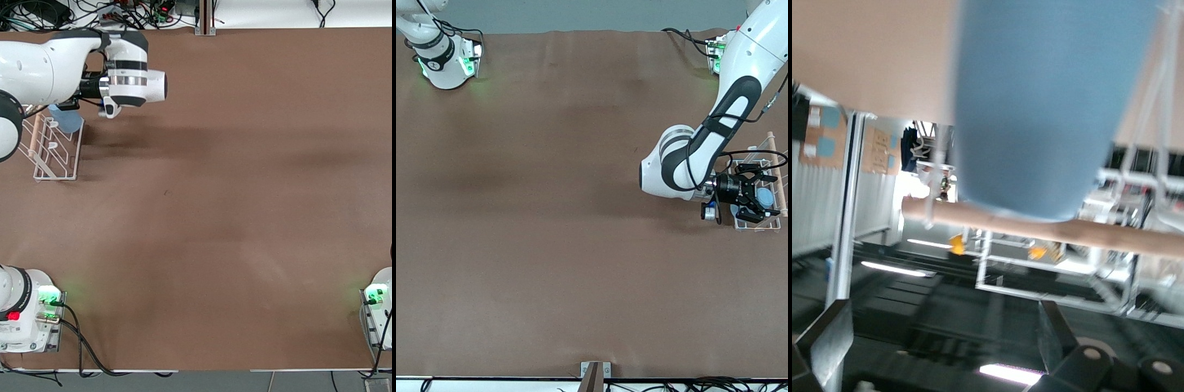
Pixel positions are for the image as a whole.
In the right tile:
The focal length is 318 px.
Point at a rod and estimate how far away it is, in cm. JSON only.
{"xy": [1142, 237], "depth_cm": 16.3}
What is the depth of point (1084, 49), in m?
0.103
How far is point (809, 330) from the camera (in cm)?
12.0
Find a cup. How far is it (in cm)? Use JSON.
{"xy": [1044, 106], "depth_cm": 11.0}
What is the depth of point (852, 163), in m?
0.911
